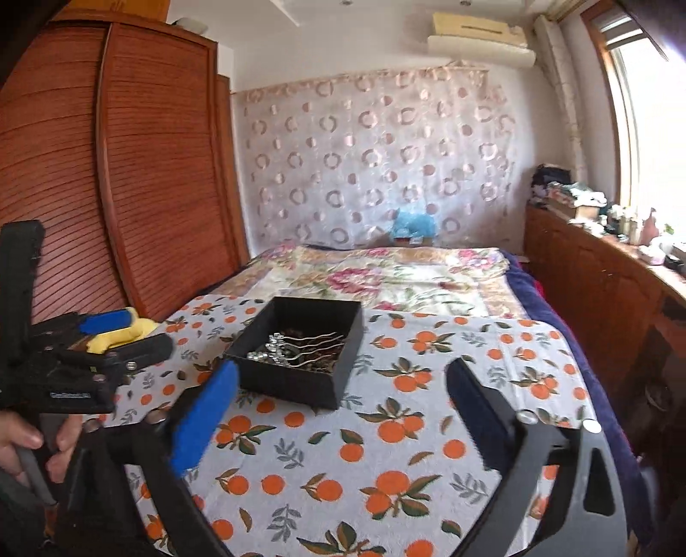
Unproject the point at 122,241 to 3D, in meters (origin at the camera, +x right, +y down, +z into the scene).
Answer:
(-0.797, -0.171, 0.702)

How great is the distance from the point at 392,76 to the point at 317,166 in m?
1.00

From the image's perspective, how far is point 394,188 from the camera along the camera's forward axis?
198.1 centimetres

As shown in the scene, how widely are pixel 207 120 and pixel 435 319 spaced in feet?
4.65

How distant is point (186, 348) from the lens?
35.9 cm

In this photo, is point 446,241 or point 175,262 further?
point 446,241

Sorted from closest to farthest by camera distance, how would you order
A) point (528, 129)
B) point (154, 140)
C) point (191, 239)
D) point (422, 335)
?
point (422, 335)
point (154, 140)
point (191, 239)
point (528, 129)

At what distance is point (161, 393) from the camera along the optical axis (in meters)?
0.27

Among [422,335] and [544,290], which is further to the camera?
[544,290]

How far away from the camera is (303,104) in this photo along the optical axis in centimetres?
177.9

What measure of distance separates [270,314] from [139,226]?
33.63 inches

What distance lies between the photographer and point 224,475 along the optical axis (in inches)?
7.17

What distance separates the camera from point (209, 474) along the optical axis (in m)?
0.18

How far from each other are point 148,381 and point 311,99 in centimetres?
222.8

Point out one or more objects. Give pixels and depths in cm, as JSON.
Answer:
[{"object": "black open box", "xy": [296, 381], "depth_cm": 24.3}, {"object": "wooden wardrobe", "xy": [129, 193], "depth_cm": 70.3}]

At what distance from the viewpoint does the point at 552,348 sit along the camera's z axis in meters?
0.27

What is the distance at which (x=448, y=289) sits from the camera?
1.04m

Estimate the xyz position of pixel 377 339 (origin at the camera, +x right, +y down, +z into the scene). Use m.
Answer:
(0.048, 0.068, 0.348)
